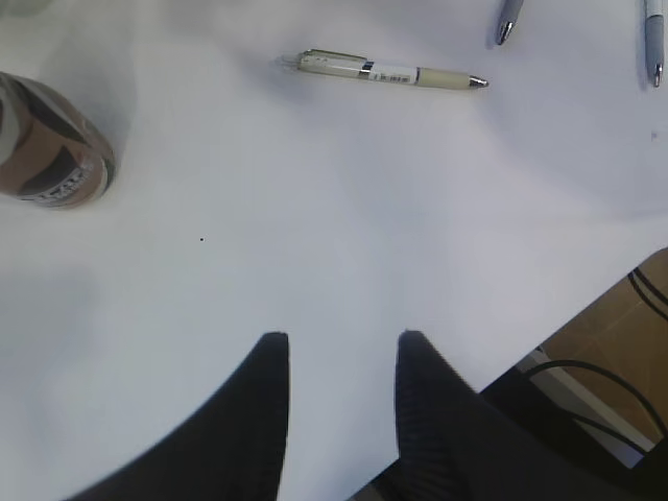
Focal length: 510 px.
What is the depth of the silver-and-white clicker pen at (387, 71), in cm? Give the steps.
Actual size ≈ 14.5 cm
Endpoints: (288, 57), (488, 86)
Apparent size = √((488 - 288)² + (86 - 57)²) = 202 px
Depth = focal length · actual size / apparent size = 510 · 14.5 / 202 = 36.6 cm
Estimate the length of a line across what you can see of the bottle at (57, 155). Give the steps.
Actual size ≈ 6.4 cm
Endpoints: (57, 93), (57, 207)
Apparent size = 207 - 93 = 114 px
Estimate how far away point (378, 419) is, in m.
0.35
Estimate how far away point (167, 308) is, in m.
0.33
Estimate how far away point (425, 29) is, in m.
0.38
